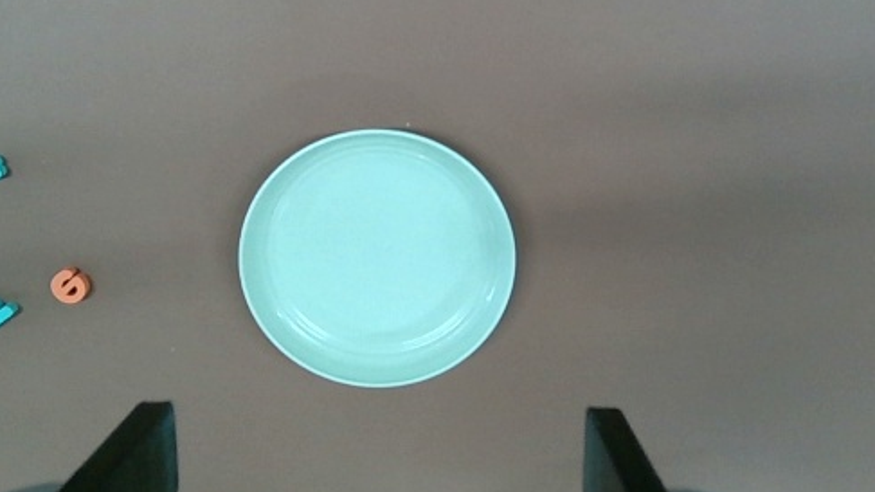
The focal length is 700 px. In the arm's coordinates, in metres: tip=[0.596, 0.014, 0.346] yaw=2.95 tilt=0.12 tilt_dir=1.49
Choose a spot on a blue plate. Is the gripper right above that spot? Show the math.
Blue plate: at (378, 251)
Spot straight below the gripper: (406, 145)
Gap right in the picture ~ -0.021 m
Gap up in the picture ~ -0.080 m
Picture right, in the arm's axes = (cos(yaw), sin(yaw)) = (cos(2.95), sin(2.95)) = (-0.982, 0.190)
Picture up, in the arm's axes = (-sin(yaw), cos(yaw)) = (-0.190, -0.982)
Move = gap right * picture right + gap up * picture up = -0.021 * (-0.982, 0.190) + (-0.080) * (-0.190, -0.982) = (0.036, 0.075) m
Goal = tip + move = (0.596, 0.014) + (0.036, 0.075) = (0.632, 0.089) m
Length of the move = sqrt(0.036**2 + 0.075**2) = 0.083 m
Lined up (within 0.02 m)? 0.083 >= 0.02, so no
